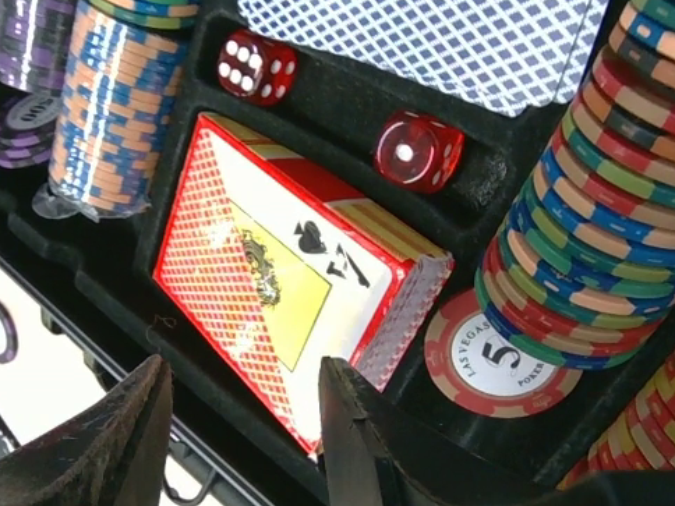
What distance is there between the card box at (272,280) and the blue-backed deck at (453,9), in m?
Somewhere around 0.085 meters.
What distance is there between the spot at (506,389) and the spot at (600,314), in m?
Somewhere around 0.044 meters.
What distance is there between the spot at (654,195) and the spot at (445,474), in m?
Somewhere around 0.072 meters.
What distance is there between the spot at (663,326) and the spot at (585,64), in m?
Somewhere around 0.059 meters.
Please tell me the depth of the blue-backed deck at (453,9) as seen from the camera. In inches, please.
The depth is 5.8 inches.
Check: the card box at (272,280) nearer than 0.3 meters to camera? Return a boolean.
True
